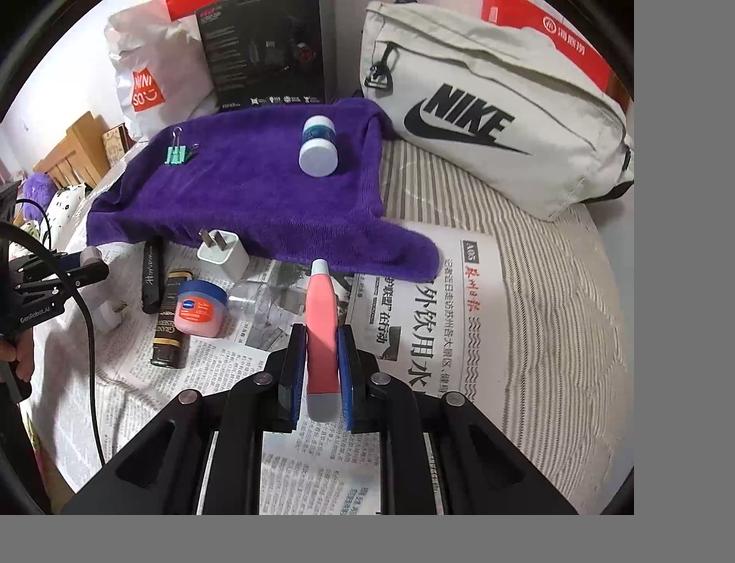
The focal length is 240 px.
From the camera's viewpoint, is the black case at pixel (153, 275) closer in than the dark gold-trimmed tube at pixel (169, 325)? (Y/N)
N

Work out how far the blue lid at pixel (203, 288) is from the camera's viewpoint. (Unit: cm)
15cm

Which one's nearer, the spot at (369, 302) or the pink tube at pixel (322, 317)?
the pink tube at pixel (322, 317)

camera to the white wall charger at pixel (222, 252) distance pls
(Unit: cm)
16cm

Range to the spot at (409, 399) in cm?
6cm

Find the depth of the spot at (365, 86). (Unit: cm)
24cm

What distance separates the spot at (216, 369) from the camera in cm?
14cm

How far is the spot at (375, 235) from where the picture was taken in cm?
14cm

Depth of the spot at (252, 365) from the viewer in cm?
14cm

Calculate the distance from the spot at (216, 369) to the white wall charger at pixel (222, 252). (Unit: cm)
8cm

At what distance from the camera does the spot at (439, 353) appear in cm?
13cm

